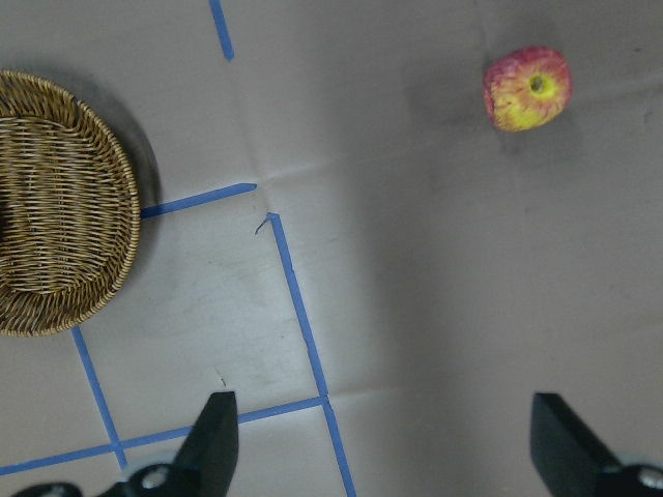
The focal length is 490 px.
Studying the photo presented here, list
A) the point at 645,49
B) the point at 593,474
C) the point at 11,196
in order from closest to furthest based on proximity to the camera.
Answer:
the point at 593,474, the point at 645,49, the point at 11,196

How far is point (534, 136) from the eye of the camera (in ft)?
1.527

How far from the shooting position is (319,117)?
466 millimetres

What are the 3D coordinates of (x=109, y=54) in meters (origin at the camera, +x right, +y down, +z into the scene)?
(-0.220, -0.184, 0.460)

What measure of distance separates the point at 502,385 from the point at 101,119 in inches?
19.28

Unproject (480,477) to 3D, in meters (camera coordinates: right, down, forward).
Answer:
(0.155, 0.255, 0.534)

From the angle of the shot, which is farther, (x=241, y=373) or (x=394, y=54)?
(x=241, y=373)

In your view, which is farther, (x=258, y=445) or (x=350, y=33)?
(x=258, y=445)

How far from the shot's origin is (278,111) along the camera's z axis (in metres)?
0.466

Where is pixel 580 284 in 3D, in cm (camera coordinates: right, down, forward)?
(24.4, 3.8, 49.1)

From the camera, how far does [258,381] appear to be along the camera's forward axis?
51.9 centimetres

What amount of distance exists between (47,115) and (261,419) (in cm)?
37.8

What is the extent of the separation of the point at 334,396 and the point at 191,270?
20.1cm

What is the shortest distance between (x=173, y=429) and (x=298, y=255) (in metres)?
0.242

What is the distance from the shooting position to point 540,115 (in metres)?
0.407

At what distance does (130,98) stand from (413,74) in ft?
0.897

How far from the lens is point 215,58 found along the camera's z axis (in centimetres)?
45.8

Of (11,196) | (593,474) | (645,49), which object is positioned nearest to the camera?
(593,474)

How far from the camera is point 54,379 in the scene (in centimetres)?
52.4

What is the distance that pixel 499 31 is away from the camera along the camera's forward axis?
44.9 cm

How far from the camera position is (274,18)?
0.450 metres

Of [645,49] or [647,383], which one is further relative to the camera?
[647,383]

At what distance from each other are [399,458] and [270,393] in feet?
0.519
